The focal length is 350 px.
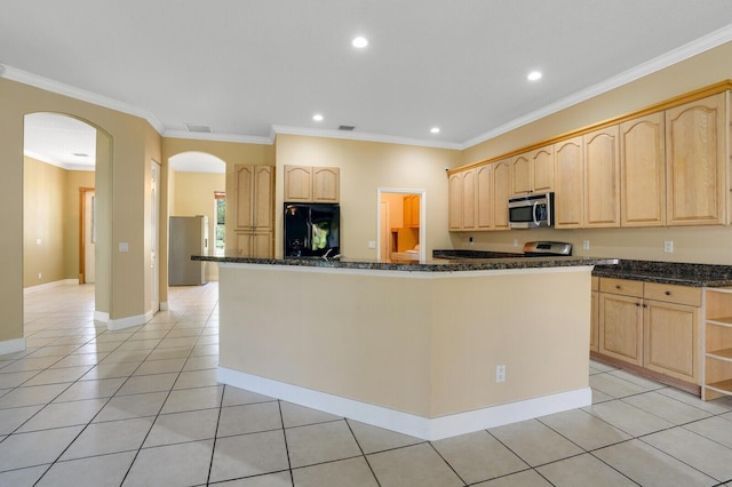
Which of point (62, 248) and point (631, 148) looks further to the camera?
point (62, 248)

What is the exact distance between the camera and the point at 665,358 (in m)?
2.82

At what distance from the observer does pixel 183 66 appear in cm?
347

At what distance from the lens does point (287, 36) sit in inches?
116

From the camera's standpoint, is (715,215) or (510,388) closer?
(510,388)

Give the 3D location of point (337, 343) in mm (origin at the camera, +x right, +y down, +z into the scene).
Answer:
(-189, 676, 2373)

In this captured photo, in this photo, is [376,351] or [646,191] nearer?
[376,351]

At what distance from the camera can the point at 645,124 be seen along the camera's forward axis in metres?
3.21

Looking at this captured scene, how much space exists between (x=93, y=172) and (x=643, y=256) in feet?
35.2

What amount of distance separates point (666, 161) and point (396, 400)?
308 cm

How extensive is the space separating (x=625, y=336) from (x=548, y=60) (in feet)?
8.63

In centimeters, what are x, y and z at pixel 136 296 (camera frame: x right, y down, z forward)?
(-308, 72, 472)

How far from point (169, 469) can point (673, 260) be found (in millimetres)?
4201

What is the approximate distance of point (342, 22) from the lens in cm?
277

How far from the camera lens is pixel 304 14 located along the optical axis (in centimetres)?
267

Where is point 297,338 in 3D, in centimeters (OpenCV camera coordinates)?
(-49, 69, 253)

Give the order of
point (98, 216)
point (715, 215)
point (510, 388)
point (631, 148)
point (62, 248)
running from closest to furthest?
point (510, 388), point (715, 215), point (631, 148), point (98, 216), point (62, 248)

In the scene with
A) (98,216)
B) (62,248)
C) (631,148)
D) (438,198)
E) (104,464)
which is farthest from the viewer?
(62,248)

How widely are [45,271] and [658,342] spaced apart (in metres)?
10.5

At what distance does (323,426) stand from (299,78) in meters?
3.31

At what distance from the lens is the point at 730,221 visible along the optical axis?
269cm

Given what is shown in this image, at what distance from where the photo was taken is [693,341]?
264 centimetres

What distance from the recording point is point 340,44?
3072mm
